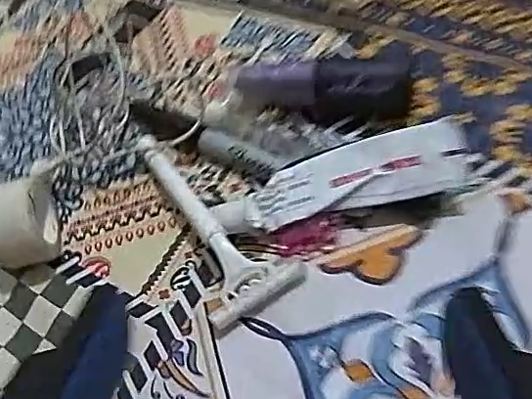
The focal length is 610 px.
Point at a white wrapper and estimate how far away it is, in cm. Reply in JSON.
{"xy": [367, 179], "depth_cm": 23.6}
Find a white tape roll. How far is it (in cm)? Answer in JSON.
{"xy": [20, 223], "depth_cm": 23.6}
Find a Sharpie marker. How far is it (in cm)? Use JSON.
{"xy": [259, 145], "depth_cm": 27.3}
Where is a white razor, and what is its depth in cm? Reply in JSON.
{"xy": [220, 247], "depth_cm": 24.2}
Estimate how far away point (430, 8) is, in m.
0.318
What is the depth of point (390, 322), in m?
0.216
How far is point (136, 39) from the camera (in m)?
0.345
